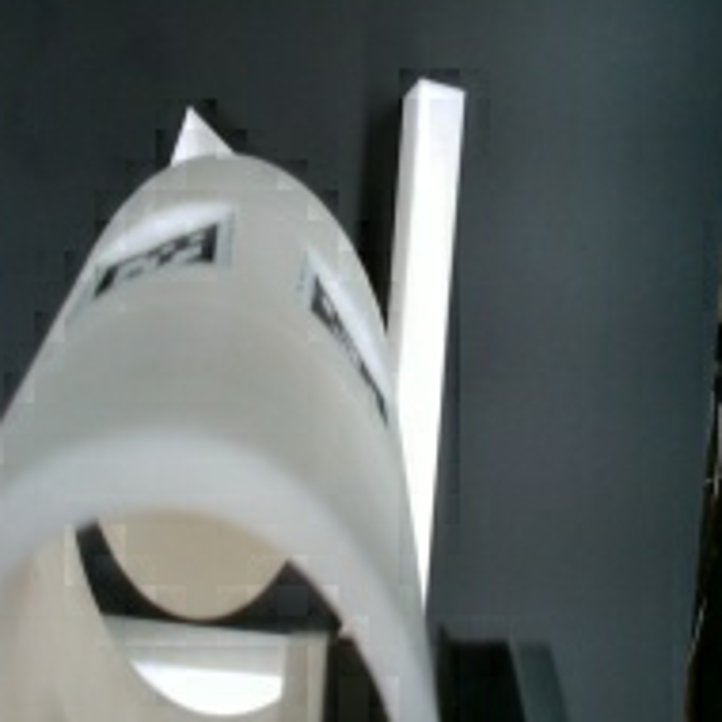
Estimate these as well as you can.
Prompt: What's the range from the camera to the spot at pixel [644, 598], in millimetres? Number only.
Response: 319

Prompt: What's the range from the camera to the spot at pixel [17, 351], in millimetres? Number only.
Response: 261

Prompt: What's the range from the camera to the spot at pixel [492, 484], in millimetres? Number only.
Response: 302

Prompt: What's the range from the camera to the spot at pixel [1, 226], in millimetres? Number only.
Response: 258

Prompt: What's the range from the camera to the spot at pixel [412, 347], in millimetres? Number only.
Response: 260

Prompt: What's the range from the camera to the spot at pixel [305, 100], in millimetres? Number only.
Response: 278

